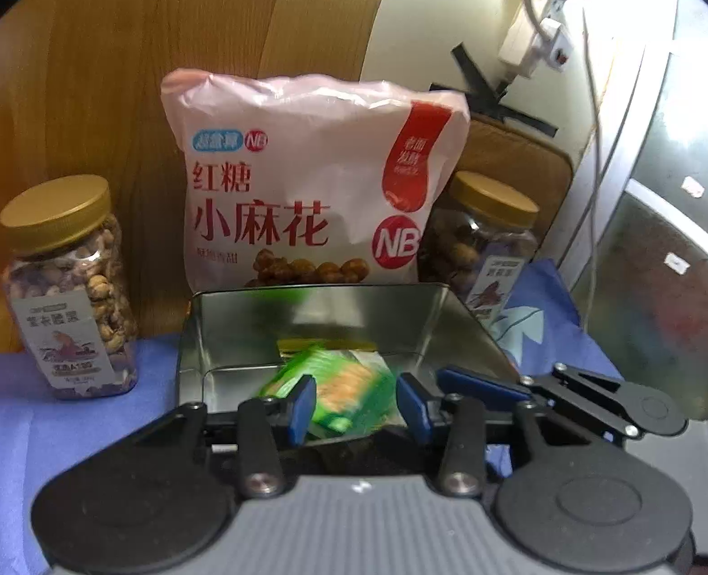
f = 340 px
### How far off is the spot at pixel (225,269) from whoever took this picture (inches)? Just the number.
9.2

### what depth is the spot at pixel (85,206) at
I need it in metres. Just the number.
0.151

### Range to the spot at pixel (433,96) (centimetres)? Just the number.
23.9

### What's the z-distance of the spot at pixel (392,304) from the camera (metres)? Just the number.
0.271

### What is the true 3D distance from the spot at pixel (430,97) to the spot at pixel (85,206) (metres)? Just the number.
0.262

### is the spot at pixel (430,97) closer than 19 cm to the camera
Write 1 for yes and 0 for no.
0

